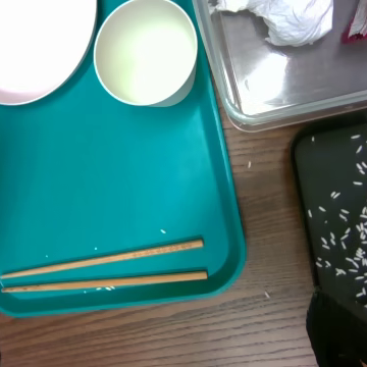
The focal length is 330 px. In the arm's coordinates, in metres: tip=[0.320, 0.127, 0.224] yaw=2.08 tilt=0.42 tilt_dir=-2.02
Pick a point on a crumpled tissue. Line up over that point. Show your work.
Crumpled tissue: pixel (285, 18)
Where the gripper would land: (208, 198)
Gap right in the image ≈ 0.058 m
Gap up in the image ≈ 0.146 m
Image right, in the arm's axes = (cos(yaw), sin(yaw)) = (cos(2.08), sin(2.08)) = (-0.487, 0.873)
Image up, in the arm's axes = (-sin(yaw), cos(yaw)) = (-0.873, -0.487)
Move = gap right × image right + gap up × image up = 0.058 × (-0.487, 0.873) + 0.146 × (-0.873, -0.487) = (-0.156, -0.020) m
New position = tip + move = (0.320, 0.127) + (-0.156, -0.020) = (0.164, 0.107) m
Distance to move = √((-0.156)² + (-0.020)²) = 0.157 m
Lined up already (within 0.02 m)? 0.157 ≥ 0.02, so no
